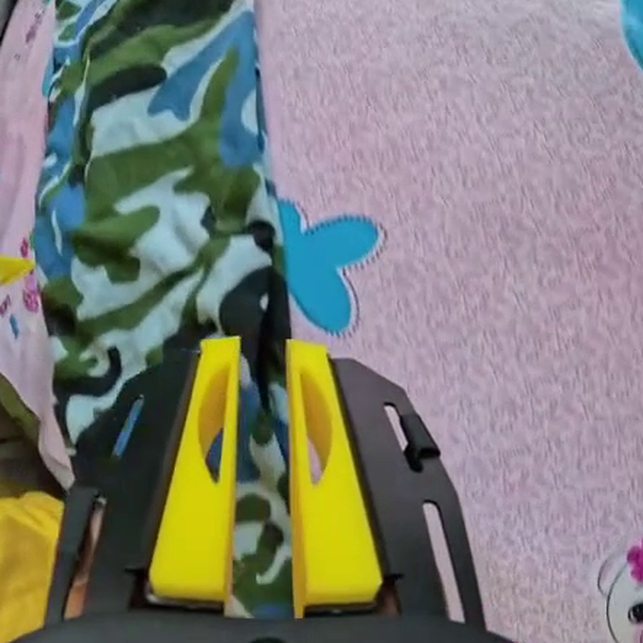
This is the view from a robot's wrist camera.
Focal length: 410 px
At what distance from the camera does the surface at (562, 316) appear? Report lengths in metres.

Close to 0.202 m.

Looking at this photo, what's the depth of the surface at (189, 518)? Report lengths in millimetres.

That's 64 mm.

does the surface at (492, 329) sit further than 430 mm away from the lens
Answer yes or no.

No.

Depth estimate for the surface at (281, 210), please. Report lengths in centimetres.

It's about 27.9 cm away.

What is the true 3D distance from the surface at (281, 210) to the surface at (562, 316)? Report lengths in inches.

Roughly 7.5 in in a straight line.

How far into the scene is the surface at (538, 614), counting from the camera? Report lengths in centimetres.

Close to 19.0 cm.

